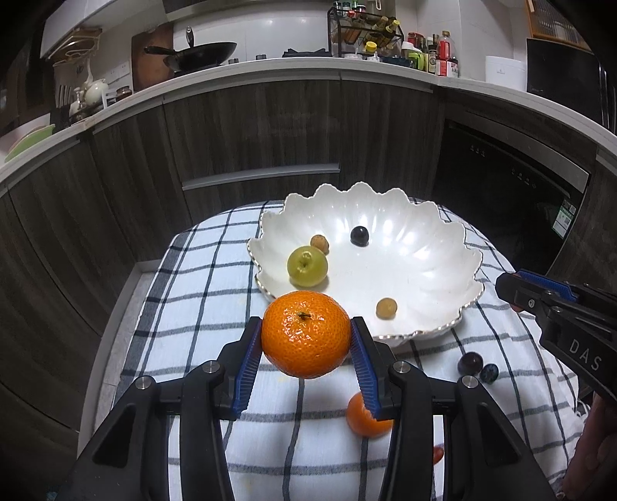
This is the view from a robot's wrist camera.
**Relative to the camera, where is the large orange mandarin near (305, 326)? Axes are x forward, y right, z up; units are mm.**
(102, 0, -28)

